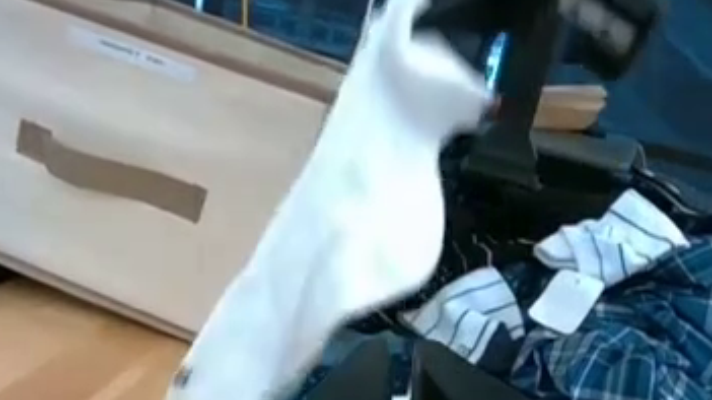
- How far away does the point at (183, 147) sit from the point where this was shot?
[1] 45 centimetres
[2] 24 centimetres
[3] 12 centimetres
[4] 6 centimetres
- 1
- Guess how far the point at (191, 181) is from the lens.
[1] 46 centimetres
[2] 187 centimetres
[3] 93 centimetres
[4] 380 centimetres
- 1
- What's the camera depth reading for the point at (704, 340)?
[1] 41 centimetres
[2] 88 centimetres
- 1
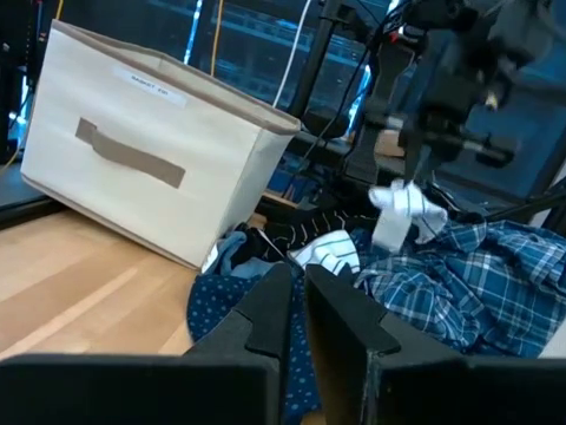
- How far away does the point at (524, 217) sit from the point where this was shot?
[1] 126 centimetres
[2] 42 centimetres
[3] 219 centimetres
[4] 72 centimetres
- 4
- Guess how far the plaid shirt near (476, 287) is from the lens.
[1] 73 centimetres
[2] 122 centimetres
[3] 43 centimetres
[4] 203 centimetres
- 3
- What's the camera depth reading for the point at (163, 27)?
[1] 54 centimetres
[2] 321 centimetres
[3] 98 centimetres
[4] 178 centimetres
- 2
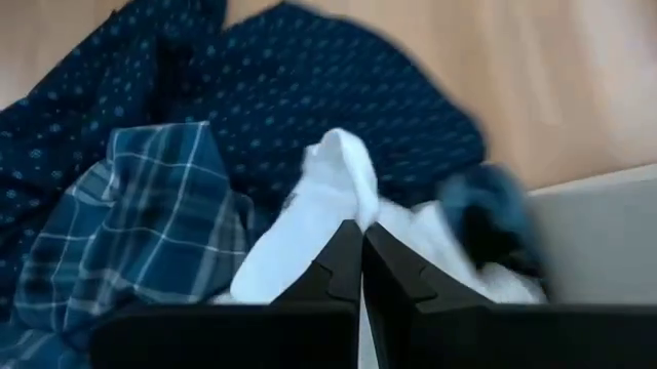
- How far away does the point at (161, 30) sit from the point where this was shot?
[1] 37 centimetres
[2] 23 centimetres
- 2
- Guess how far the point at (249, 85) is from the lens.
[1] 11 centimetres
[2] 23 centimetres
- 2
- What's the camera depth reading for the point at (323, 99)?
[1] 50 centimetres
[2] 108 centimetres
[3] 23 centimetres
- 3
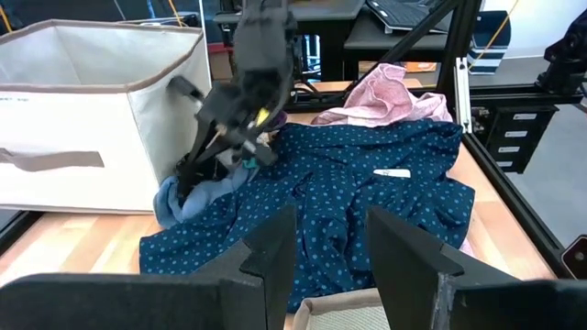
- How far away does the black cloth near (198, 164) sit from the point where this was shot?
[1] 43 centimetres
[2] 16 centimetres
[3] 26 centimetres
- 1
- Guess how far the point at (51, 126) is from the lens.
[1] 4 centimetres
[2] 9 centimetres
[3] 36 centimetres
[4] 18 centimetres
- 3
- What's the camera depth reading for the point at (233, 31)?
[1] 102 centimetres
[2] 161 centimetres
- 1
